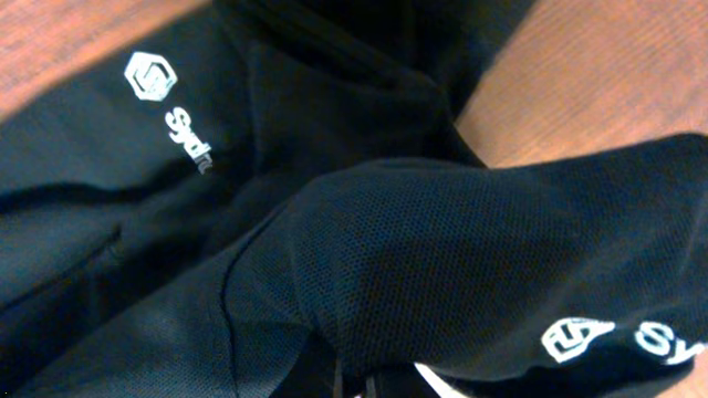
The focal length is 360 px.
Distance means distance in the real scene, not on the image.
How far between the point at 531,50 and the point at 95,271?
0.262m

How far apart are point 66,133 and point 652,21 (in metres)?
0.324

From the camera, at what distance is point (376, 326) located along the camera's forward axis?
0.228 feet

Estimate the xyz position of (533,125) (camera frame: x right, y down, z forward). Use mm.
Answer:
(104, -41, 203)

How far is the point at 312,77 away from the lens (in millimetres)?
183

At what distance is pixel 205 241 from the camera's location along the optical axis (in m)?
0.183

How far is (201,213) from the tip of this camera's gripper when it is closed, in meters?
0.122

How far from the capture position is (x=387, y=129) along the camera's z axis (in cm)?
18.2

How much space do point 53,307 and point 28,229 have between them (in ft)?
0.140

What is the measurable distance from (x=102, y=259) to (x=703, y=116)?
34.5 cm

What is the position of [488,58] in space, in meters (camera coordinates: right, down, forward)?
(0.076, -0.077, 0.197)

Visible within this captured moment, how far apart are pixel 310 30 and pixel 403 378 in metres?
0.169

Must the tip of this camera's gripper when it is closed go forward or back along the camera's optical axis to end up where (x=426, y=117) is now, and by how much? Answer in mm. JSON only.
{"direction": "forward", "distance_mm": 86}

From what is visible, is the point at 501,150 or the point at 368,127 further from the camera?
the point at 501,150

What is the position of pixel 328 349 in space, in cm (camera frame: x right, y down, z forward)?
(-0.5, 3.1, 7.2)

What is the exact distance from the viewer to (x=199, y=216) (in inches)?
7.30

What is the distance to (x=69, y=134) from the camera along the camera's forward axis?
186mm

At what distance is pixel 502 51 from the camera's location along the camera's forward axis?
0.645 ft

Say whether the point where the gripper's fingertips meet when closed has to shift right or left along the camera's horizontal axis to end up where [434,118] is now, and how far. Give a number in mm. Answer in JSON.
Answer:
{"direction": "right", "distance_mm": 42}

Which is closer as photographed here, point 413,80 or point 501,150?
point 413,80

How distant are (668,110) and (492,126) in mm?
105

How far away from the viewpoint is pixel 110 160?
0.609 ft

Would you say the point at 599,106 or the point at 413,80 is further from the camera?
the point at 599,106

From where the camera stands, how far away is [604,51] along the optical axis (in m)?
0.200

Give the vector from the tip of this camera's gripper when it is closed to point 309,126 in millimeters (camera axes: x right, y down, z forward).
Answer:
(-20, -70, 84)
